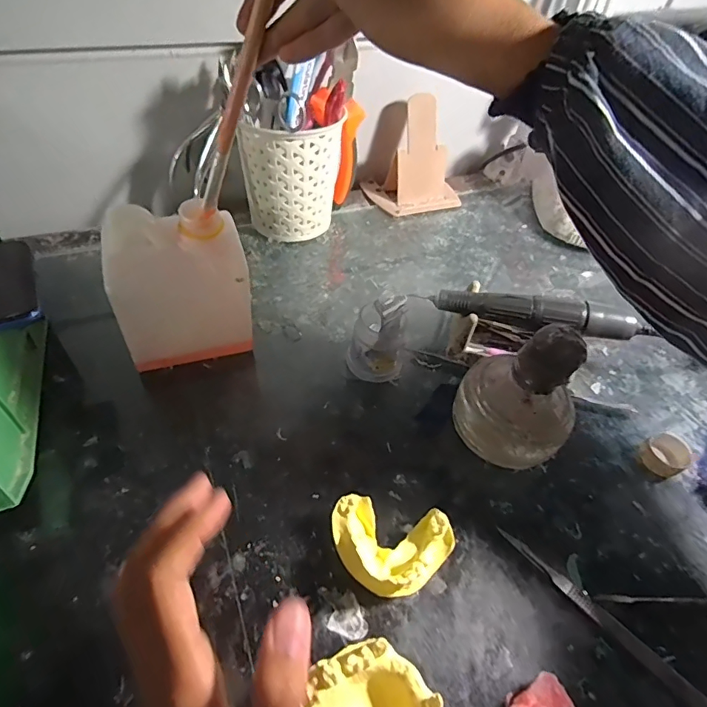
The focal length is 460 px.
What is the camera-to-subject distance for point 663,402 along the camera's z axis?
1.244 ft

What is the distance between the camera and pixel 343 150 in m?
0.453

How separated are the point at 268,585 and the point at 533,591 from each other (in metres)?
0.154

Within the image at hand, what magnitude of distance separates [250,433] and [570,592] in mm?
220

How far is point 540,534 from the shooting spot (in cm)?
30.0

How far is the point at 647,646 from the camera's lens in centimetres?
26.2

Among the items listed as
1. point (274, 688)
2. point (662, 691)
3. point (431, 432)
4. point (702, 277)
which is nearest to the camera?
point (274, 688)

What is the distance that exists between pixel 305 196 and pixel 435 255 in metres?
0.144

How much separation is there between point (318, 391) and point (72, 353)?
0.238 meters

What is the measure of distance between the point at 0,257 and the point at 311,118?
0.926 ft

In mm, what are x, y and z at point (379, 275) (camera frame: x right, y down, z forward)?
(24, -76, 449)

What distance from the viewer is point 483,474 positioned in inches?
12.68

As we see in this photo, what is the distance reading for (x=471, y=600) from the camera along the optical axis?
0.891 ft

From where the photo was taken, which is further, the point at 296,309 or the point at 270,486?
the point at 296,309

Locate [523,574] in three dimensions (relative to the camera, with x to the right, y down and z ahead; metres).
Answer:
(0.101, 0.131, 0.282)

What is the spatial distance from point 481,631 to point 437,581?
0.109 feet

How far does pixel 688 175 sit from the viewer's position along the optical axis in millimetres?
191

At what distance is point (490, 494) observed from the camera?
31.4 cm

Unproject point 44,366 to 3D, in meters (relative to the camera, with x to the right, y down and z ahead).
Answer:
(-0.230, 0.010, 0.339)

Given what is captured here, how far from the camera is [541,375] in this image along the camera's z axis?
27.8 centimetres

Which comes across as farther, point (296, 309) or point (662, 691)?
point (296, 309)

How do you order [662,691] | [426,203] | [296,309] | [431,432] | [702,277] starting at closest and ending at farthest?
1. [702,277]
2. [662,691]
3. [431,432]
4. [296,309]
5. [426,203]

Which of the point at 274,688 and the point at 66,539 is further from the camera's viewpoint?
the point at 66,539
